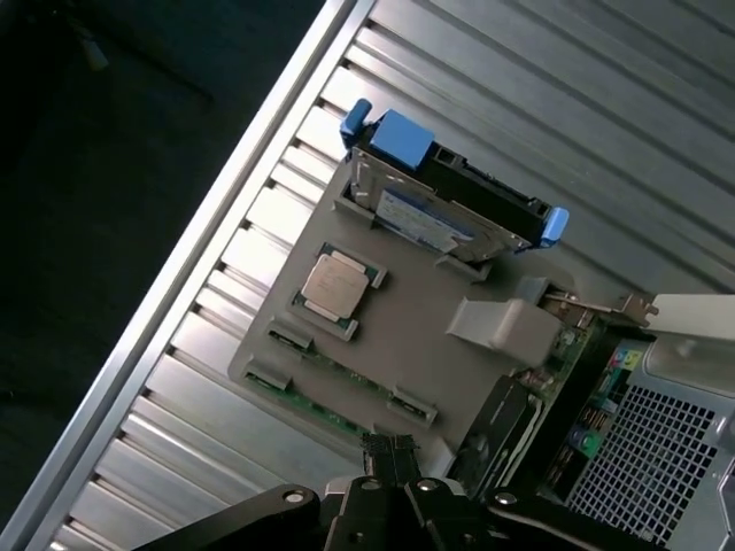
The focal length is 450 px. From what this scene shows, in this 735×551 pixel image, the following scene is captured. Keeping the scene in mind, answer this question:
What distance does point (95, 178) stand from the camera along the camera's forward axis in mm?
1213

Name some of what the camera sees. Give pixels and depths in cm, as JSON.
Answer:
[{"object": "grey tray", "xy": [418, 346], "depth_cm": 36.5}]

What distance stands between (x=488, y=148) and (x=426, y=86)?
0.245ft

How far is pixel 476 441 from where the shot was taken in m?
0.32

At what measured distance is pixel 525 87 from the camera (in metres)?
0.39

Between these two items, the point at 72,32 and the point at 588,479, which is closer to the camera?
the point at 588,479

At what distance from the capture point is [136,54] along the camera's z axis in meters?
1.16

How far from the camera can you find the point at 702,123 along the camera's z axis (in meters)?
0.39

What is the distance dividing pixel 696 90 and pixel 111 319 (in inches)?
50.49

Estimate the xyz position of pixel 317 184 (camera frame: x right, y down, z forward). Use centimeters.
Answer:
(-4.1, -8.1, 37.7)

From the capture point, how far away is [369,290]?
36.5 centimetres

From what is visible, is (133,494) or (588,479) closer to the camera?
(588,479)

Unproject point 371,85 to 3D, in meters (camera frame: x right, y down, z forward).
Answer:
(0.004, -0.166, 0.382)

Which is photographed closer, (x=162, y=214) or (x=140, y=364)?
(x=140, y=364)

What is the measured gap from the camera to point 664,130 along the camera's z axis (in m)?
0.39

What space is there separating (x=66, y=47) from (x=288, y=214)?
128.8 centimetres

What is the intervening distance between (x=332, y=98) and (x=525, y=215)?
22.6cm

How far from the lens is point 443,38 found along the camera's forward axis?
15.17 inches
